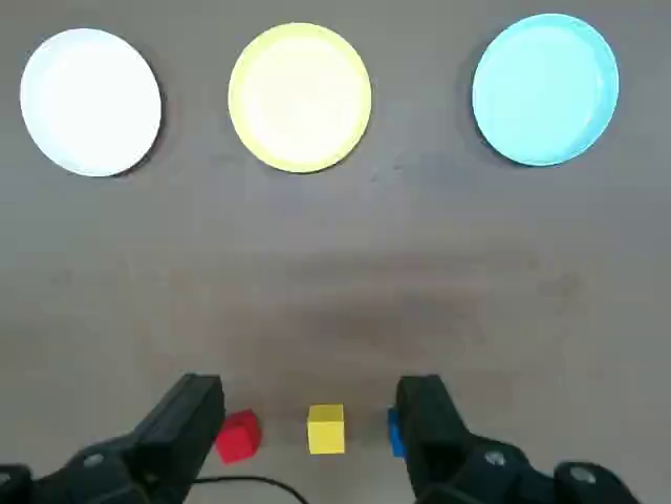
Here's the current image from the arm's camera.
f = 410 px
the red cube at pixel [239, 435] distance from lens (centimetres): 55.6
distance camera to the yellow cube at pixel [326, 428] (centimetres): 55.6
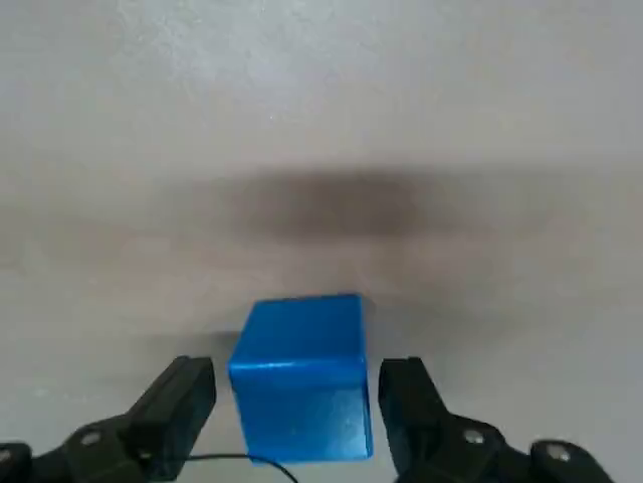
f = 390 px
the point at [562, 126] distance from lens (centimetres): 15.0
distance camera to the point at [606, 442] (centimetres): 20.2
